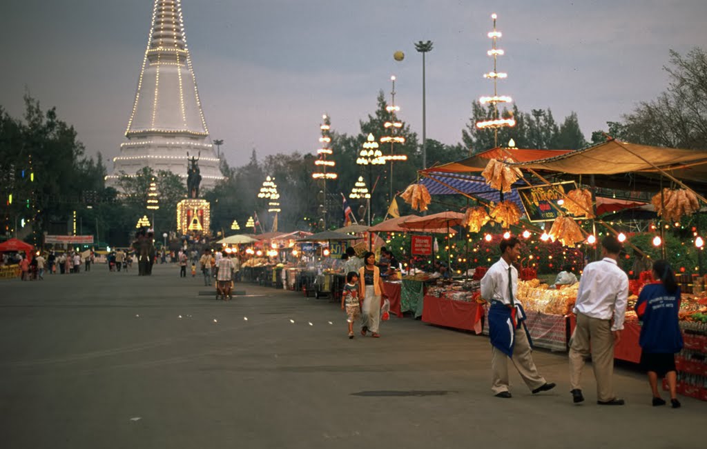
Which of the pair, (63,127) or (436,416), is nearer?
(436,416)

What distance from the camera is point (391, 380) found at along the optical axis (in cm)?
1010

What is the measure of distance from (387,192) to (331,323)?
55.3 metres

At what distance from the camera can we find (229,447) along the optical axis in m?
6.62

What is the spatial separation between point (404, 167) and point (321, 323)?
55.6 m

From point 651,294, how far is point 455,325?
26.4 ft

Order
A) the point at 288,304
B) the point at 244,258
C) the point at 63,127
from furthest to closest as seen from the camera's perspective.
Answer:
the point at 63,127 > the point at 244,258 > the point at 288,304

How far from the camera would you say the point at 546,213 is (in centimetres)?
1428

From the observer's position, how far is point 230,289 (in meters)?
27.8

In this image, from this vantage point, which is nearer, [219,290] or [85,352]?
[85,352]

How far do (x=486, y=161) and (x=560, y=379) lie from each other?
6.03 m

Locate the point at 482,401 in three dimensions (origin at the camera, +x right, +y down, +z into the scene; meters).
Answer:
(1.34, 1.84, 8.69)

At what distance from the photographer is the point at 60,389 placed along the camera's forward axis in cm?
954

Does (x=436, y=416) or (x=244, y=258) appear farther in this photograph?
(x=244, y=258)

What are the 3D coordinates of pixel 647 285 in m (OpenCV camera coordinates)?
(3.05, 0.64, 8.66)

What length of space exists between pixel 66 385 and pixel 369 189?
3191 cm

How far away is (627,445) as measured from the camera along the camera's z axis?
263 inches

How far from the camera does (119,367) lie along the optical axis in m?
11.4

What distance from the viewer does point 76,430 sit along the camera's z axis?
7312mm

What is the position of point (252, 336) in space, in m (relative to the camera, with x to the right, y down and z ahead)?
(-1.86, 2.07, 15.38)

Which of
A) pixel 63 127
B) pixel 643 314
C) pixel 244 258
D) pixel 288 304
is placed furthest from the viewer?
pixel 63 127

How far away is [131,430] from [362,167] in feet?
157

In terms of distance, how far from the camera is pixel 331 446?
6.64 meters
